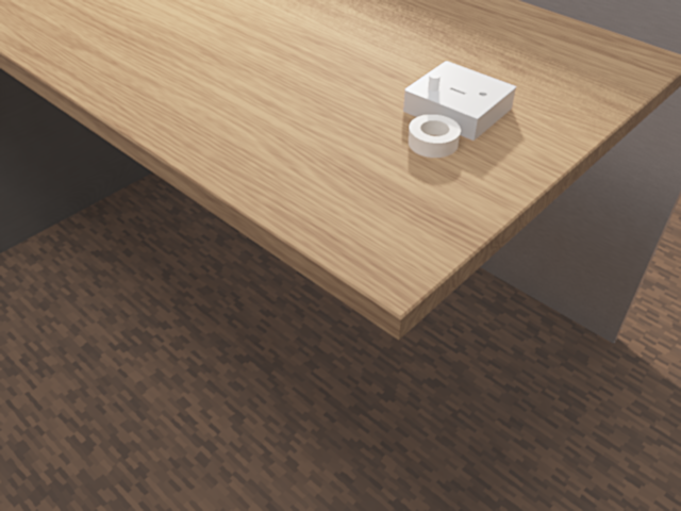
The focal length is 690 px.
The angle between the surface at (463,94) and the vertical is 88 deg.
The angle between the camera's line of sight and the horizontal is 44 deg.
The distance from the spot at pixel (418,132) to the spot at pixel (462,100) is 7 centimeters.
